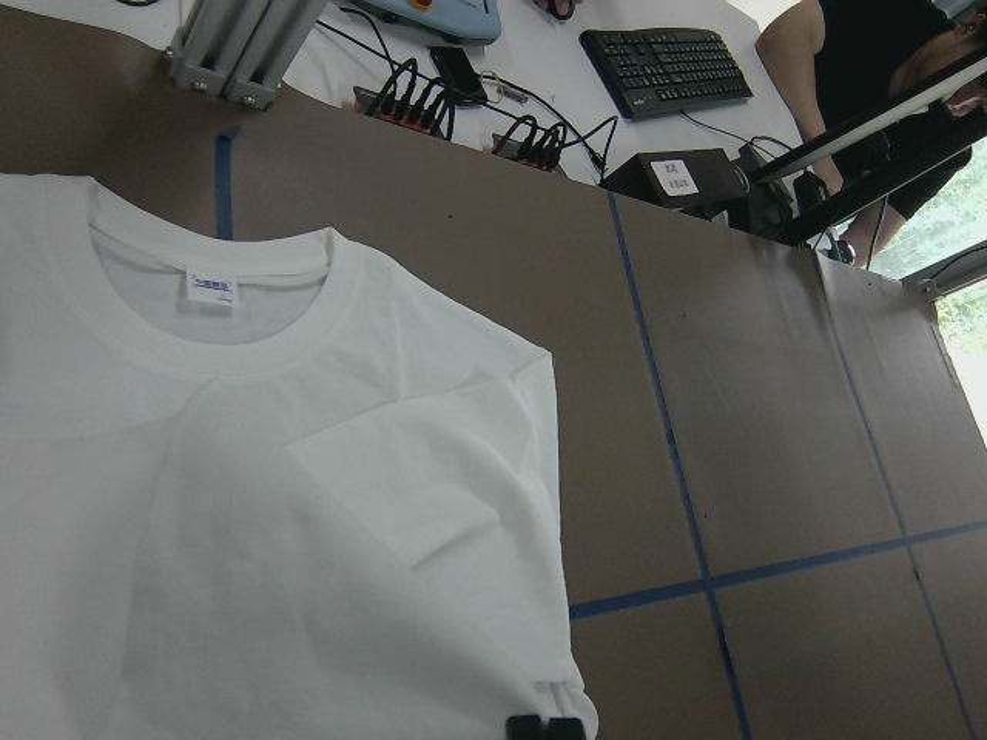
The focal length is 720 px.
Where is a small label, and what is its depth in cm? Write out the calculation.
Pixel: (676, 181)
Edges: (665, 160), (683, 195)
Apparent span = √((683 − 665)² + (195 − 160)²) = 39 px
Actual span ≈ 5.0 cm
Depth = focal length × actual span ÷ apparent span = 720 × 5.0 ÷ 39 = 92.3 cm
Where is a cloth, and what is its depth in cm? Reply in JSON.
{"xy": [227, 600], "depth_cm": 36.4}
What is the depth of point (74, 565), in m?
0.34
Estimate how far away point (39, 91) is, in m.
0.42
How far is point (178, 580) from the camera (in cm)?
35.8
